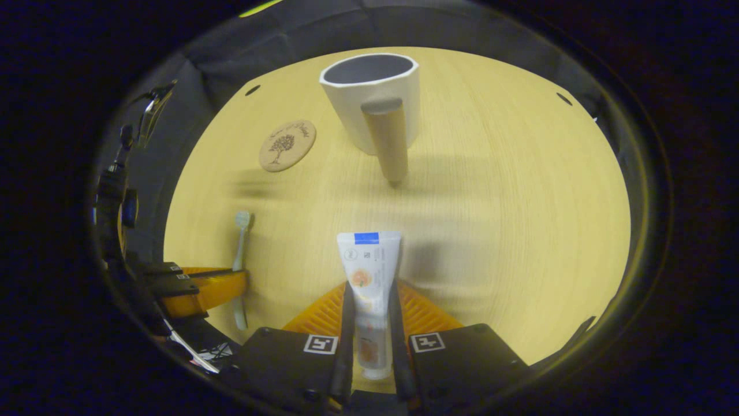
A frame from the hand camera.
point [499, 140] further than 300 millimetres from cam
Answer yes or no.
No
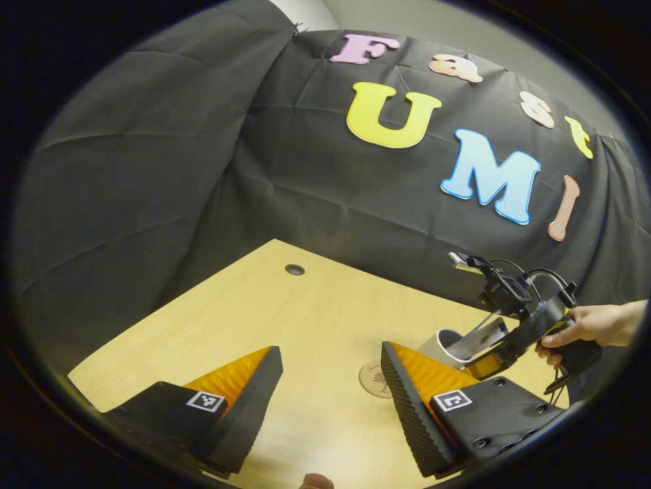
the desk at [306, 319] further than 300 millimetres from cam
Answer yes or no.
Yes
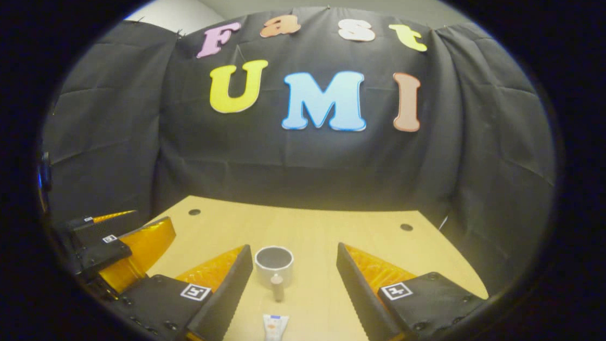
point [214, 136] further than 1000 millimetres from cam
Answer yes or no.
No
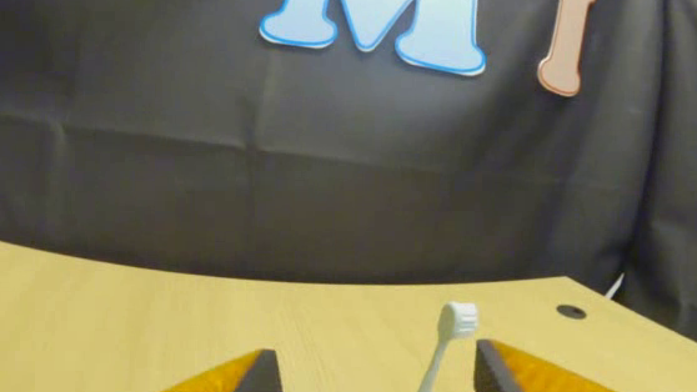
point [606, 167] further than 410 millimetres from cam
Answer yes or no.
Yes
